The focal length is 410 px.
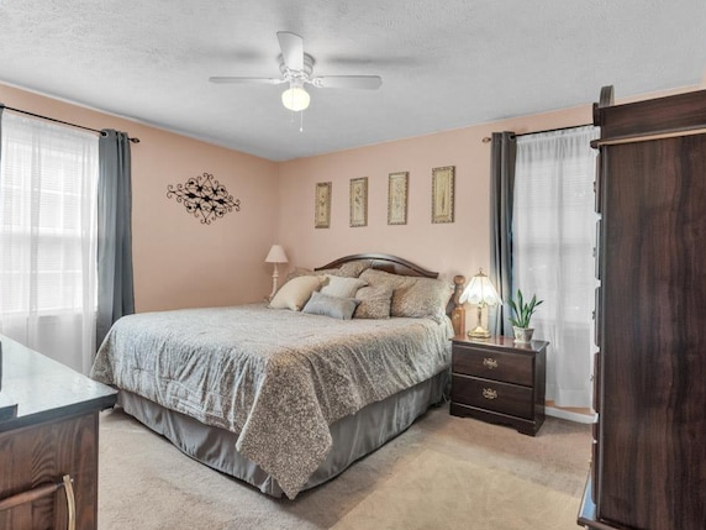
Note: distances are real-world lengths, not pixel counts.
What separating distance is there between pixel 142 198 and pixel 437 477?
3462mm

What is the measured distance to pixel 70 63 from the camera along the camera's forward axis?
2.64 metres

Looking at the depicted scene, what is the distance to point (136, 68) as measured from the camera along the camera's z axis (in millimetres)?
2686

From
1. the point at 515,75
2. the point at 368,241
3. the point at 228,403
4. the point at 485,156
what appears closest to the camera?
the point at 228,403

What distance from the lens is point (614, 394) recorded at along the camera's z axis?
1105mm

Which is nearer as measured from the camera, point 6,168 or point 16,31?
point 16,31

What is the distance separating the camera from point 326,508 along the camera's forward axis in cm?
211

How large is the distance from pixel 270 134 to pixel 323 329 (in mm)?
2260

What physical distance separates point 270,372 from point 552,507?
1.60 meters

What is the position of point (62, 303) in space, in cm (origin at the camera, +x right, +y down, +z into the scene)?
(-241, 32, 336)

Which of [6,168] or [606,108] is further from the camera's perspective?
[6,168]

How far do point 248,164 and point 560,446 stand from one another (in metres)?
4.18

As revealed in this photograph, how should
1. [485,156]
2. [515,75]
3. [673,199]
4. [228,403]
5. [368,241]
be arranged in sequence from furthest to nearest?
[368,241]
[485,156]
[515,75]
[228,403]
[673,199]

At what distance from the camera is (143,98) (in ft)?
10.5

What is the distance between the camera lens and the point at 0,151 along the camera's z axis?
9.55 feet

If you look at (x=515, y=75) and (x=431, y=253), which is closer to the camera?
(x=515, y=75)

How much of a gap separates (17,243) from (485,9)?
3.59m

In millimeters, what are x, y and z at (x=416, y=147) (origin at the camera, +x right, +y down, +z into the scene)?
(648, -1203, 4161)

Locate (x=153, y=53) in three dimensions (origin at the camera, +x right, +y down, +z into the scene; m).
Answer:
(-1.23, -1.30, 2.47)

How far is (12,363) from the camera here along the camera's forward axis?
3.27 ft

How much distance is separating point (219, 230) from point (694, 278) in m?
4.31

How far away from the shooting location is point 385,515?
2051 mm

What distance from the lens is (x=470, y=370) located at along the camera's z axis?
10.8 ft
